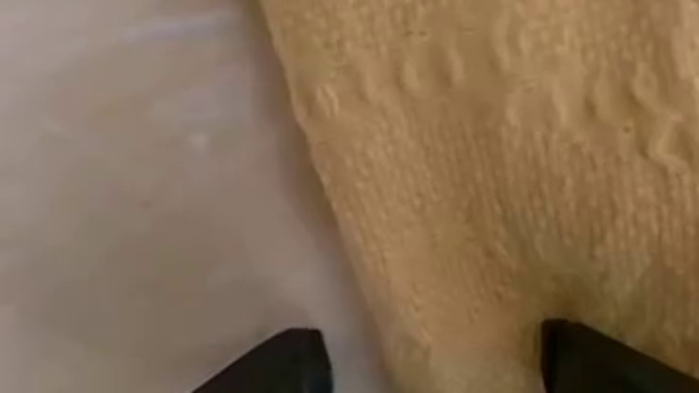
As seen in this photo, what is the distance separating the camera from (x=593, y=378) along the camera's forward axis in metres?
0.085

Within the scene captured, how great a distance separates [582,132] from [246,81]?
5.1cm

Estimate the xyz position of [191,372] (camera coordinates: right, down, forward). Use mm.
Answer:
(-24, 27, 96)

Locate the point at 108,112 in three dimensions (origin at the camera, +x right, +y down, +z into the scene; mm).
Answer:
(-33, -11, 90)

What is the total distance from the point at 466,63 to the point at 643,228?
1.54 inches

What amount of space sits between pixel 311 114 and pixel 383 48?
1.4 cm

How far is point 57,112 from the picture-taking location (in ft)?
0.290

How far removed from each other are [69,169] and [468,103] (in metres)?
0.058

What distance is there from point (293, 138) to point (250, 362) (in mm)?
34

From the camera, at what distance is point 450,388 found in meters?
0.100

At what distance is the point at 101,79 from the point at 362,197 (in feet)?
0.132

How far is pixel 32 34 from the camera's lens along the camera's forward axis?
87 millimetres

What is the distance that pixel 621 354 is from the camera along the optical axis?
0.284ft

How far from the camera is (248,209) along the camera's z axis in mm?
96

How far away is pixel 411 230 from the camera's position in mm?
99

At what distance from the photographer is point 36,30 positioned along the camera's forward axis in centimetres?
8.7

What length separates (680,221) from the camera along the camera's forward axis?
9.9cm

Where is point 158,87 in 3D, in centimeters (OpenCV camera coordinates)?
(-2.7, -1.5, 9.2)
